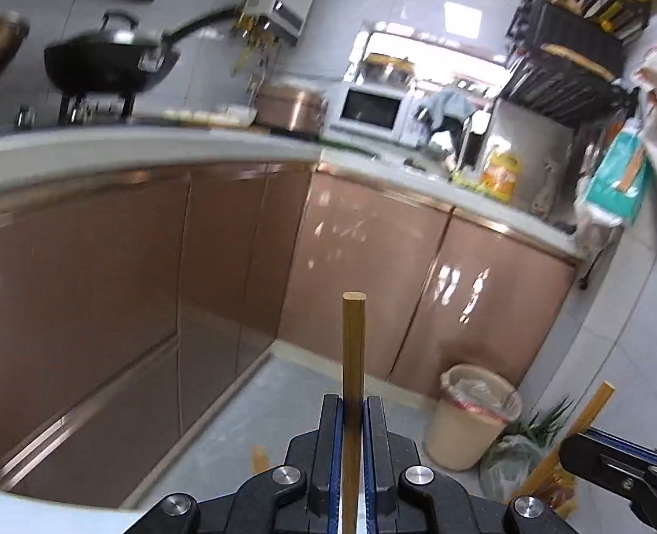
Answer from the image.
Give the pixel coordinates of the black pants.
I can't spot any black pants.

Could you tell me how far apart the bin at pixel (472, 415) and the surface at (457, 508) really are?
I get 95.7 cm.

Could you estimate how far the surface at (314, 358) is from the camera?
Roughly 128.8 cm.

